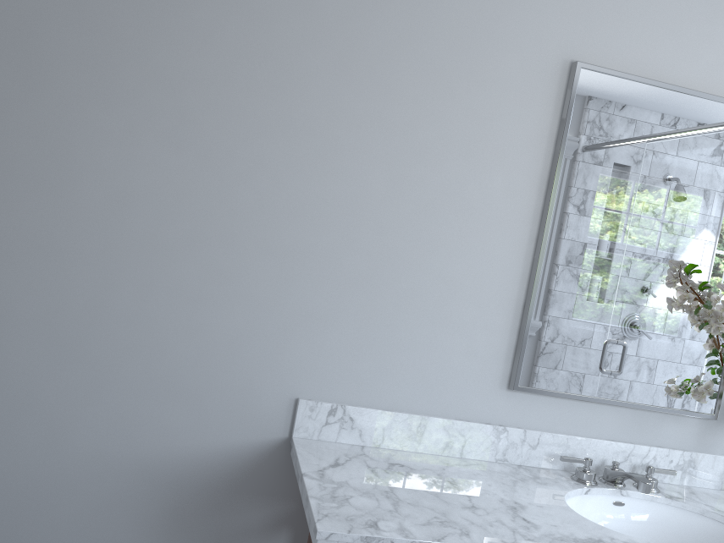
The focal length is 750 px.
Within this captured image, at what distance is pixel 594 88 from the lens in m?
2.17

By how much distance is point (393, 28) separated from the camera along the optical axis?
208 centimetres

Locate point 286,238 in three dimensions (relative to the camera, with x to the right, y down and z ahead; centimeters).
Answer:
(-21, -9, 208)

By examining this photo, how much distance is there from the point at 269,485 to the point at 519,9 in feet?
5.01

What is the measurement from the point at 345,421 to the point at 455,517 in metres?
0.51

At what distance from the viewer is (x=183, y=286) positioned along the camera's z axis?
2042 millimetres

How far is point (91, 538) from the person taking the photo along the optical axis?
206 cm

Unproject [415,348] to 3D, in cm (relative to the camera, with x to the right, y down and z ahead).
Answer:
(15, 22, 217)

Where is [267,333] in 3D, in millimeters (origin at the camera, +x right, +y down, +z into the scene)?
(-262, 173, 2090)

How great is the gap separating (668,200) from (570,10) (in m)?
0.63

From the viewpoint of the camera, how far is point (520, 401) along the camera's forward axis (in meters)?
2.24

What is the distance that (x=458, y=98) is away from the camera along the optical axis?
2126mm

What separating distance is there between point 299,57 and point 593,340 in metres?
1.18

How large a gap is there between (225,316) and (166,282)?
0.18 m

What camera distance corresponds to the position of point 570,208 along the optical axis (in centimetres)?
218

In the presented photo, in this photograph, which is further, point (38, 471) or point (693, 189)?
point (693, 189)

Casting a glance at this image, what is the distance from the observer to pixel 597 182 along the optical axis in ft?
7.19

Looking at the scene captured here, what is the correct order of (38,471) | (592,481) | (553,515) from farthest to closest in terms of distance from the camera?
(592,481) > (38,471) > (553,515)

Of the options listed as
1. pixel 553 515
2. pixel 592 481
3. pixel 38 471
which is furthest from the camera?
pixel 592 481

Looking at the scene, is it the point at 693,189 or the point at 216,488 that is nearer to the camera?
the point at 216,488

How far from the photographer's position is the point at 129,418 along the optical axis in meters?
2.05

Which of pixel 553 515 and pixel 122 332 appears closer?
pixel 553 515

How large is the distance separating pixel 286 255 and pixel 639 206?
1.06 meters
